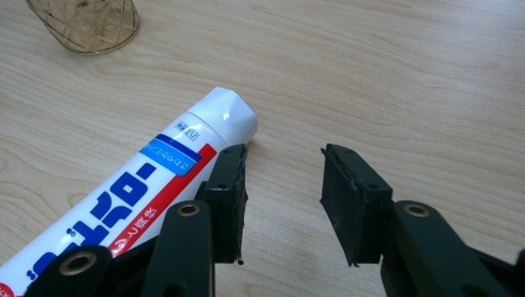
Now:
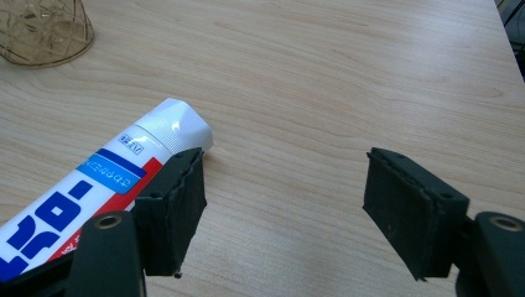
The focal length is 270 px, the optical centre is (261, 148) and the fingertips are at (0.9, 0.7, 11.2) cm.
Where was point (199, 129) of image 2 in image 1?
[247, 117]
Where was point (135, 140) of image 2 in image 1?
[191, 127]
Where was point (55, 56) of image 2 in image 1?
[106, 43]
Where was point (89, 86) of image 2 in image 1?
[139, 72]
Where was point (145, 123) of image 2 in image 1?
[198, 111]
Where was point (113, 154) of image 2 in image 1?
[171, 139]
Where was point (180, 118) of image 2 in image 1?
[229, 107]
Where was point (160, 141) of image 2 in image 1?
[213, 129]
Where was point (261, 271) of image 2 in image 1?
[302, 249]
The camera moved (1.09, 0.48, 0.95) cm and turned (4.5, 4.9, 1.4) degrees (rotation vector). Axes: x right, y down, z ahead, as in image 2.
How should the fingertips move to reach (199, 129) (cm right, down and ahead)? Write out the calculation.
Same point in image 1: (247, 117)
Lens distortion: small
Corrected for the turn = (247, 117) rotated by (-4.5, -4.9, -1.4) degrees = (223, 139)
Disparity in x = 223 − 199 = 24 px
Pixels from centre = 223 − 261 = -38 px
Depth = (focal length × move right − pixels from centre × move ahead) ÷ disparity = (270 × 1.09 − (-38) × 0.95) ÷ 24 = (294.3 − (-36.1)) ÷ 24 = 330.4 ÷ 24 = 13.8 cm
Right of the camera = (x − centre x) × depth ÷ focal length = (199 − 261) × 13.8 ÷ 270 = -3.2 cm
Down from the camera = (y − centre y) × depth ÷ focal length = (129 − 148) × 13.8 ÷ 270 = -1.0 cm
From the fingertips = (right, down, depth) − fingertips = (-3.2, -1.0, 13.8) − (0.9, 0.7, 11.2) = (-4.1, -1.7, 2.6) cm
Would the fingertips close on that exact spot? no
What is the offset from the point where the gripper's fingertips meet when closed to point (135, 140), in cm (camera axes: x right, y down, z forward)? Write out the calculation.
Same point in image 1: (191, 127)
Lens distortion: small
Corrected for the turn = (191, 127) rotated by (-4.5, -4.9, -1.4) degrees = (166, 150)
Disparity in x = 166 − 135 = 31 px
Pixels from centre = 166 − 261 = -95 px
Depth = (focal length × move right − pixels from centre × move ahead) ÷ disparity = (270 × 1.09 − (-95) × 0.95) ÷ 31 = (294.3 − (-90.25)) ÷ 31 = 384.55 ÷ 31 = 12.4 cm
Right of the camera = (x − centre x) × depth ÷ focal length = (135 − 261) × 12.4 ÷ 270 = -5.8 cm
Down from the camera = (y − centre y) × depth ÷ focal length = (140 − 148) × 12.4 ÷ 270 = -0.4 cm
From the fingertips = (right, down, depth) − fingertips = (-5.8, -0.4, 12.4) − (0.9, 0.7, 11.2) = (-6.7, -1.1, 1.2) cm
Would the fingertips close on that exact spot? no
